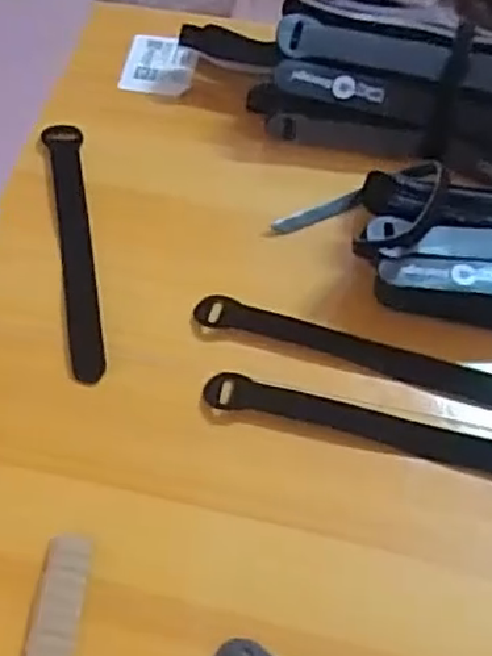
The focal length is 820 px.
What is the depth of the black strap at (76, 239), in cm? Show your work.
Endpoints: (60, 124), (88, 384)
True size ≈ 15.9 cm
Size in pixels = √((88 - 60)² + (384 - 124)²) = 262 px
Distance from the camera = focal length · true size / size in pixels = 820 · 15.9 / 262 = 49.8 cm
